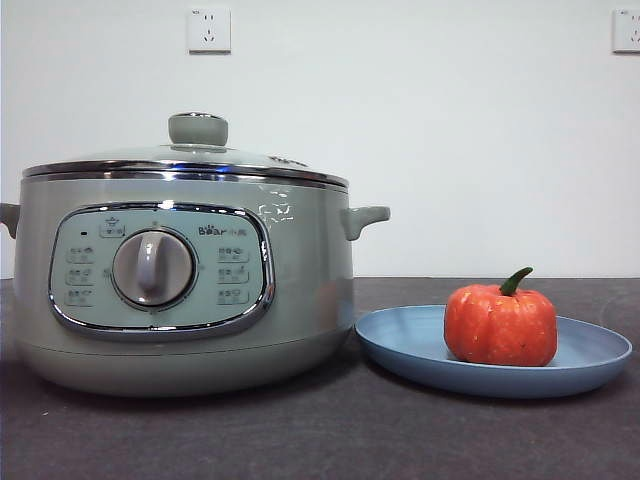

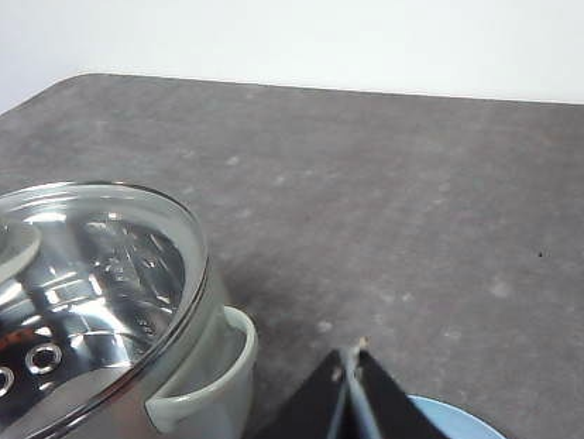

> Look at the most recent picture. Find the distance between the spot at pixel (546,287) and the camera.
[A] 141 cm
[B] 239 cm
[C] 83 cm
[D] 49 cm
D
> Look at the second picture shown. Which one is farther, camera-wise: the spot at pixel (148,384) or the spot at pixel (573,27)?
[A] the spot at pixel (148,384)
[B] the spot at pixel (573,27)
B
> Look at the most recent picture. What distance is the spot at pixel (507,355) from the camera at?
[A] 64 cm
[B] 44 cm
B
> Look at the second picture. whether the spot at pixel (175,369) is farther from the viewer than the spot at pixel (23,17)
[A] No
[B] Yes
A
